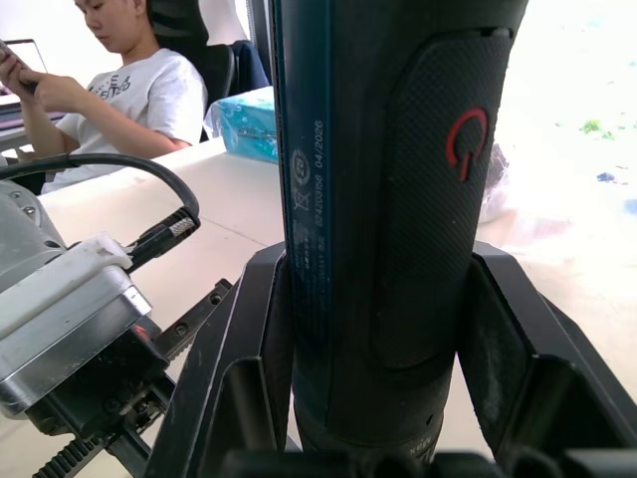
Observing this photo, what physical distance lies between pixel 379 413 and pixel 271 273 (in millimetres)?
37

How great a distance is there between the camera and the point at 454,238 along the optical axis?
6.4 centimetres

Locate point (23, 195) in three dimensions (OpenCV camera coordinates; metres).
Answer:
(-0.114, -0.016, 0.149)

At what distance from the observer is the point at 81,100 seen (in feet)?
2.670

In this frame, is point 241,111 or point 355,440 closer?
point 355,440

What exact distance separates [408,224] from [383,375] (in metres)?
0.032

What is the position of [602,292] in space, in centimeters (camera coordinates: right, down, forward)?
(21.9, 4.3, 29.9)

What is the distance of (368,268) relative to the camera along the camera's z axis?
65 millimetres

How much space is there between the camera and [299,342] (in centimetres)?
8.0

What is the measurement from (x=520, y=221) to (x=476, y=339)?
35.0cm

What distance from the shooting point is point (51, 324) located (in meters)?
0.104

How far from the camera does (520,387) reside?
0.197 ft

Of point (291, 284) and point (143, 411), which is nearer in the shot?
point (291, 284)

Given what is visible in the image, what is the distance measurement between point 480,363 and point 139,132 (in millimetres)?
913

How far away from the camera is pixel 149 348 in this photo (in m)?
0.132

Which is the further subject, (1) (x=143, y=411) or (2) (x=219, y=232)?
(2) (x=219, y=232)

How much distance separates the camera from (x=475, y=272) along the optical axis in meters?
0.073

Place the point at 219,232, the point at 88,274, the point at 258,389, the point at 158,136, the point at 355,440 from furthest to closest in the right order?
the point at 158,136 → the point at 219,232 → the point at 88,274 → the point at 355,440 → the point at 258,389

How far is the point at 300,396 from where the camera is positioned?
0.088m

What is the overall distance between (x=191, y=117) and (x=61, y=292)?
0.872 meters

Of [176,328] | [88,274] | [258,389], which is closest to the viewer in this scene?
[258,389]

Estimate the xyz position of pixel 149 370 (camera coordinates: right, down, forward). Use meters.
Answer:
(-0.057, 0.045, 0.131)

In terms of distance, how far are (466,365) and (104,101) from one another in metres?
0.957
